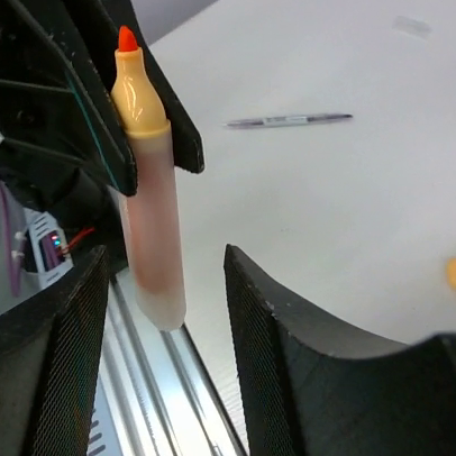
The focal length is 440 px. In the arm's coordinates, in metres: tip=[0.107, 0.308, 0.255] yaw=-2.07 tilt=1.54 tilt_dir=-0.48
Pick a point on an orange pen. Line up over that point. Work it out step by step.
Orange pen: at (148, 212)
Going straight down, the gripper lands at: (165, 257)
Error right in the image ≈ 0.005 m, after correcting for the viewing angle (in raw pixels, the point is left of the landing spot)
Error up in the image ≈ 0.002 m
Image right, in the arm's axes = (cos(yaw), sin(yaw)) = (cos(-2.07), sin(-2.07)) = (-0.479, -0.878)
Image up, in the arm's axes = (-sin(yaw), cos(yaw)) = (0.878, -0.479)
Move = error right * image right + error up * image up = 0.005 * (-0.479, -0.878) + 0.002 * (0.878, -0.479) = (-0.001, -0.005) m
Goal = tip + move = (0.107, 0.308) + (-0.001, -0.005) = (0.106, 0.303) m
Length of the move = sqrt((-0.001)^2 + (-0.005)^2) = 0.005 m
Lined up already (within 0.02 m)? 0.005 < 0.02, so yes
